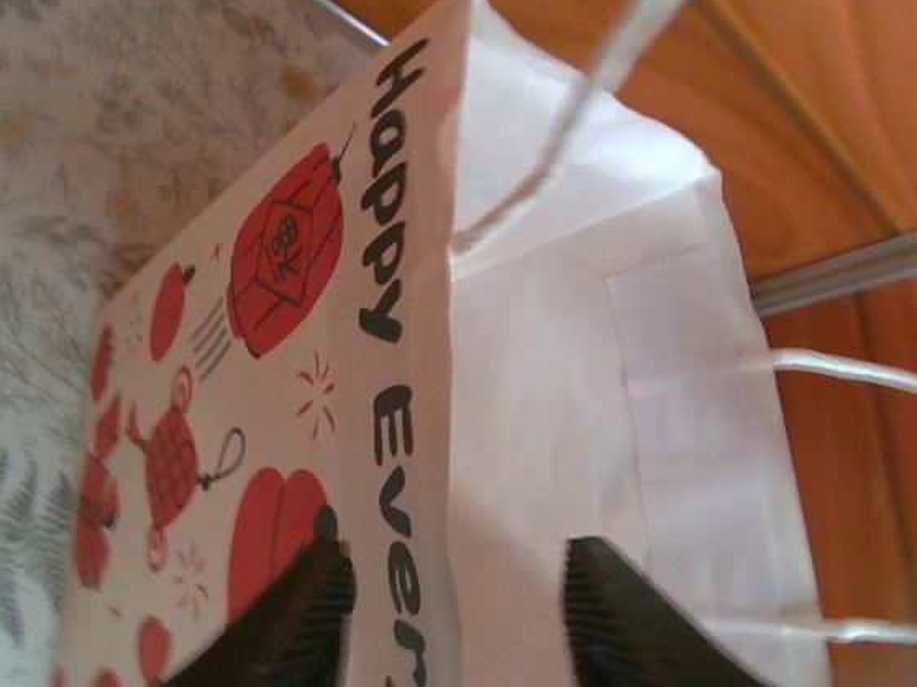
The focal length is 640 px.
How far does the hand have to reach forward to get level with the paper bag at column 278, row 404? Answer in millimetres.
About 63 mm.
Along the approach axis only, how far from the fingertips to the red lantern drawing at column 289, row 241? Answer in millimetres.
Roughly 85 mm ahead of the tips.
Identify whether the paper bag at column 278, row 404 is left or right of the gripper in the image.
I'd say left.
Estimate the left/right move needed to align the gripper with the red lantern drawing at column 289, row 241. Answer in millimetres.
My estimate is 42 mm left.
